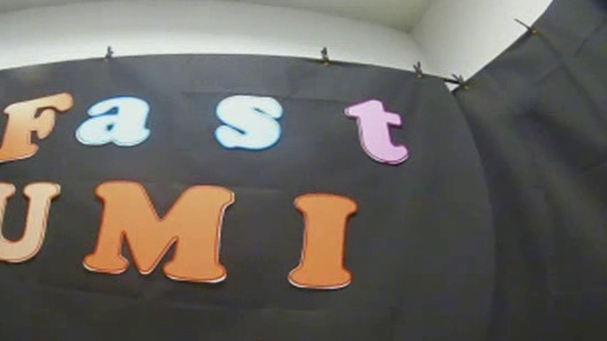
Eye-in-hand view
Query: Work out how far pixel (30, 149) is from the camera's viewpoint.
1) 85 cm
2) 166 cm
3) 44 cm
Result: 1) 85 cm
Query: Is pixel (71, 41) farther from the camera than pixel (236, 327), or is it the other way around?
1) pixel (71, 41)
2) pixel (236, 327)
Result: 1) pixel (71, 41)
Query: In this photo, does pixel (79, 7) lie less than 130 cm from the point the shot was taken from?
1) No
2) Yes
Result: 1) No
